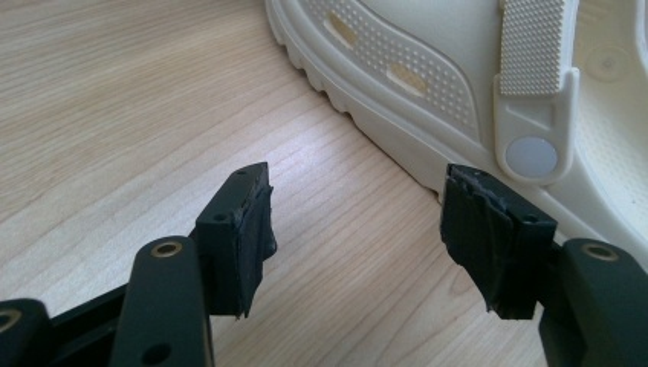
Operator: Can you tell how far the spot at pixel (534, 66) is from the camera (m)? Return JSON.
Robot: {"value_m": 0.101}
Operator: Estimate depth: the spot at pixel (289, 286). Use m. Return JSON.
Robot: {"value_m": 0.135}
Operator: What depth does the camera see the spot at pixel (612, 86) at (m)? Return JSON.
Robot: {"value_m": 0.151}
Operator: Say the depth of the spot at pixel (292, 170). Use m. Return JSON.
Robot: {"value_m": 0.152}
